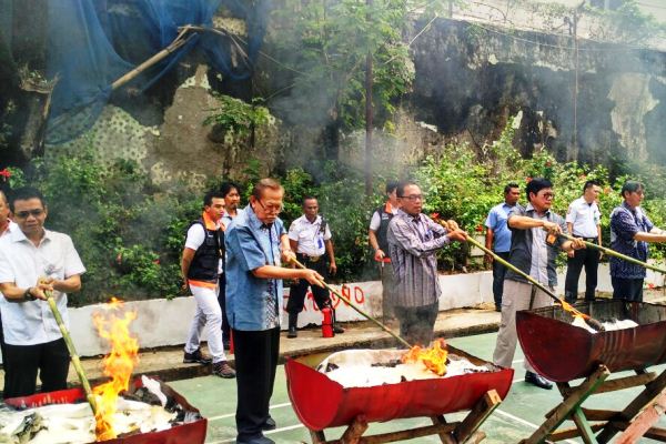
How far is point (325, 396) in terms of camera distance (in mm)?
3770

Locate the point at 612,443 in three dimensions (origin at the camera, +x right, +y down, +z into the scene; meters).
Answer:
(2.04, 1.61, 4.86)

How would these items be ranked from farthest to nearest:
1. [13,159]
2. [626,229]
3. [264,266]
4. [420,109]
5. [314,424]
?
[420,109]
[13,159]
[626,229]
[264,266]
[314,424]

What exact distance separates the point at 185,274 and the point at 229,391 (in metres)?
1.25

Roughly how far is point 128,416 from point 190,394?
3182mm

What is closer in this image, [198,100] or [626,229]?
[626,229]

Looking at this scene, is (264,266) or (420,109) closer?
(264,266)

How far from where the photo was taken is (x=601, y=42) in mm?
15375

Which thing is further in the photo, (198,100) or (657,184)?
(657,184)

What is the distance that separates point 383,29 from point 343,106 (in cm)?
144

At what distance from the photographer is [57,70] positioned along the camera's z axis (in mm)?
9172

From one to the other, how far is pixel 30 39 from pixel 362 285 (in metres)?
5.59

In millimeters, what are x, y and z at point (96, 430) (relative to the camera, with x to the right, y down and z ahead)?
(-1078, 946, 3031)

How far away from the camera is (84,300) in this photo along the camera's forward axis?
770 centimetres

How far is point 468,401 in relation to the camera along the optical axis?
4.02m

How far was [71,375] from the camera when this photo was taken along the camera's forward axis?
6.55 metres

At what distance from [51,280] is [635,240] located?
20.1 feet

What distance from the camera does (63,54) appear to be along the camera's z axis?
9172 millimetres

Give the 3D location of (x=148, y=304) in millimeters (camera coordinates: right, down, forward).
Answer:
(-2125, 951, 7664)

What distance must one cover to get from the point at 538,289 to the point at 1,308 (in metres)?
4.39

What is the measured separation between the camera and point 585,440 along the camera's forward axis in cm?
453

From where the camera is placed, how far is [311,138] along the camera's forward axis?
11.2m

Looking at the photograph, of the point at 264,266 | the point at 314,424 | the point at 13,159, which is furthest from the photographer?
the point at 13,159
